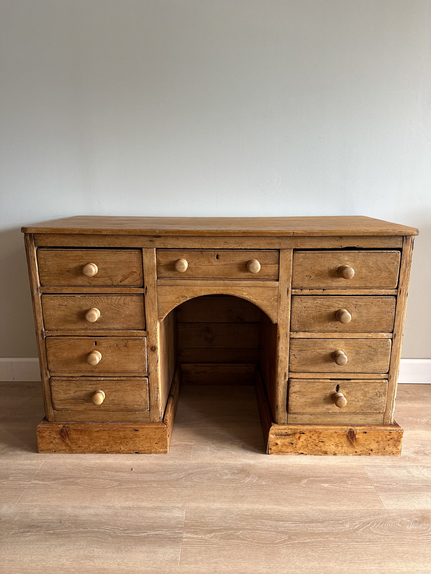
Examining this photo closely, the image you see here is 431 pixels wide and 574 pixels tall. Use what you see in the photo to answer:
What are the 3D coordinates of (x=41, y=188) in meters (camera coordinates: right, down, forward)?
(-0.88, -0.50, 1.95)

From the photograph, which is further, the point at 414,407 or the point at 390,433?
the point at 414,407

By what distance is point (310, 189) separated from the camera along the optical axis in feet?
6.32

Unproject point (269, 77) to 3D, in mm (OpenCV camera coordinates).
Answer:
(255, -988, 1823)

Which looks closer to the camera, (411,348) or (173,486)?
(173,486)

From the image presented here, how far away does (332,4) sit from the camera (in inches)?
69.1

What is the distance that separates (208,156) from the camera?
191 cm

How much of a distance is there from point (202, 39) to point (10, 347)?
73.3 inches

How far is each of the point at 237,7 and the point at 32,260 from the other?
144cm

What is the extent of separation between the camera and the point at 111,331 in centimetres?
151

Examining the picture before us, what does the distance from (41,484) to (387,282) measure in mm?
1465

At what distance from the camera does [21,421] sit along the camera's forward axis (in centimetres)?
178

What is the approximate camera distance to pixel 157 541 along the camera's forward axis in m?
1.17

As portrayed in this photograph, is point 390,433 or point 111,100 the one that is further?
point 111,100

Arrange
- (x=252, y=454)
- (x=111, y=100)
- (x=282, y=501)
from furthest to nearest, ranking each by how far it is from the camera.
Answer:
1. (x=111, y=100)
2. (x=252, y=454)
3. (x=282, y=501)

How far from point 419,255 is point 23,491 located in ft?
6.75

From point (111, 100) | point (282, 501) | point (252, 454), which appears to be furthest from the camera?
point (111, 100)

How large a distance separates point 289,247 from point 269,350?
53 centimetres

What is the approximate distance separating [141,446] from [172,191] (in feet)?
3.91

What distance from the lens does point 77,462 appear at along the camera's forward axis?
153 cm

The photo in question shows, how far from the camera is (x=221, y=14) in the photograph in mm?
1767

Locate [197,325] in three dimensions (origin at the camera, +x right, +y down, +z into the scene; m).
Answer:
(-0.09, 0.21, 2.09)

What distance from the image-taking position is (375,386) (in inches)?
60.0
